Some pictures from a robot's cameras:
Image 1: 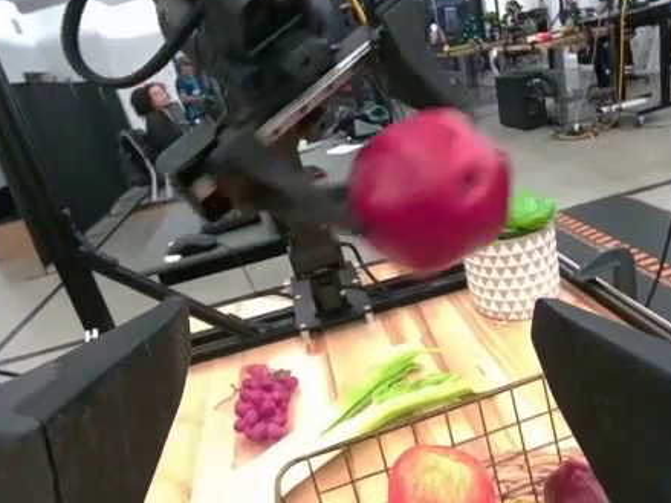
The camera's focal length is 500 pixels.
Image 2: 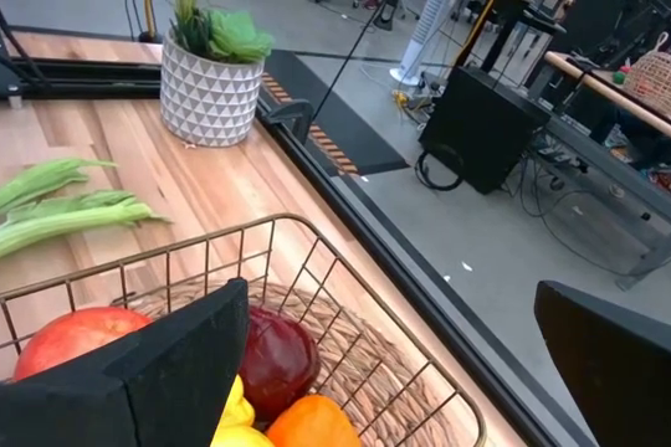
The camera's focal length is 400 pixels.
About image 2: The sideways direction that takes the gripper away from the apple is right.
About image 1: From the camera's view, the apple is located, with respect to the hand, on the right.
